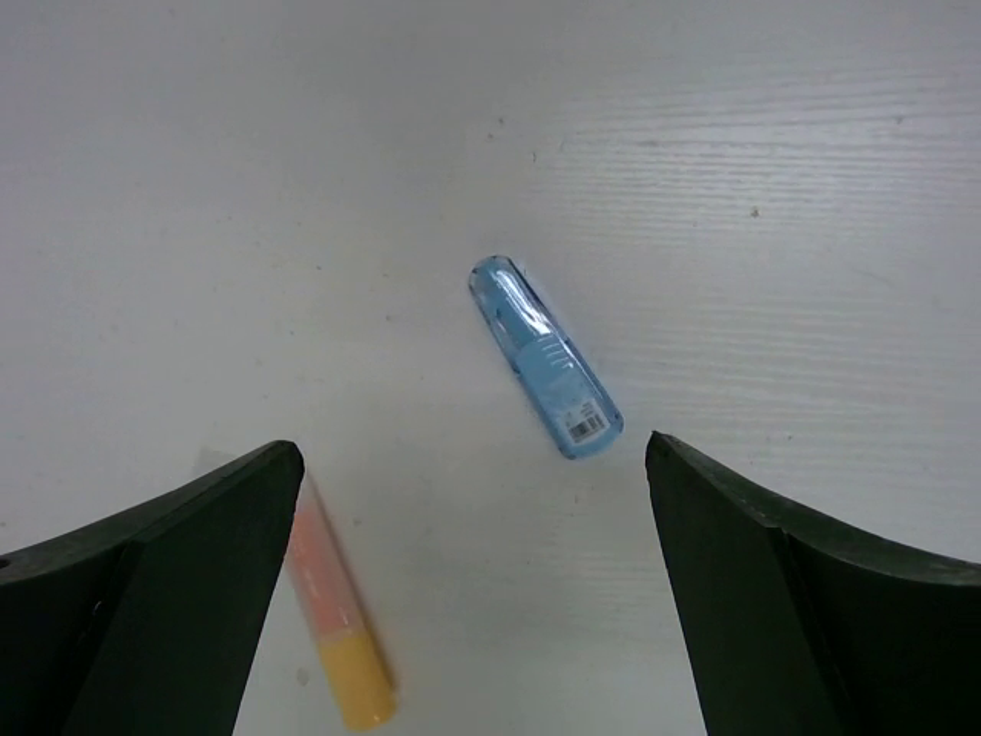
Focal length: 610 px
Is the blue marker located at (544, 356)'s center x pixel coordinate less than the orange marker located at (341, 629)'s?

no

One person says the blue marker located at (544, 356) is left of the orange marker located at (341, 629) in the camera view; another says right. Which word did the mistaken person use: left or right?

left

